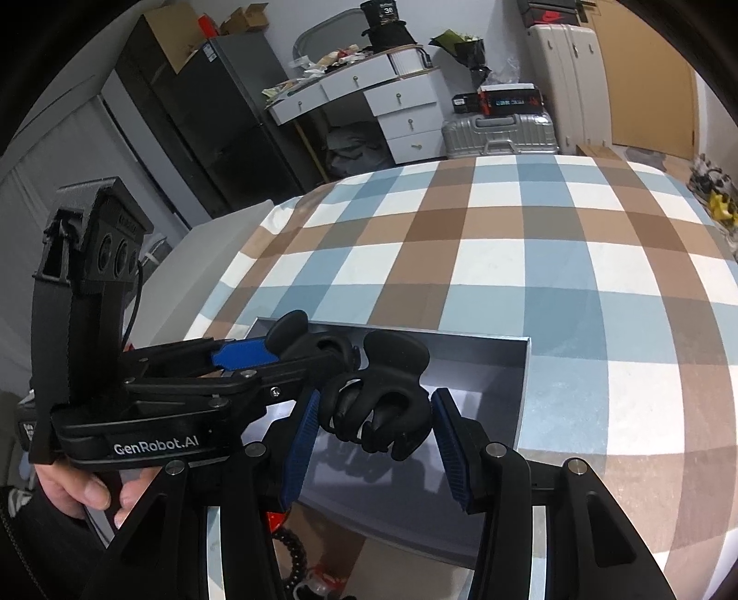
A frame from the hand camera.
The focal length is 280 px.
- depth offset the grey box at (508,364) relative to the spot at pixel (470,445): 50 millimetres
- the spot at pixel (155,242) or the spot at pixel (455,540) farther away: the spot at pixel (155,242)
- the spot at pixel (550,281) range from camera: 194 millimetres
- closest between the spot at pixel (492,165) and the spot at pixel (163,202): the spot at pixel (492,165)
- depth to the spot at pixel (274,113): 1270 millimetres
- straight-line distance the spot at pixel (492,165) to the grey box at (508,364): 343 millimetres
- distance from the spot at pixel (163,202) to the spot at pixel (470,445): 3385 millimetres
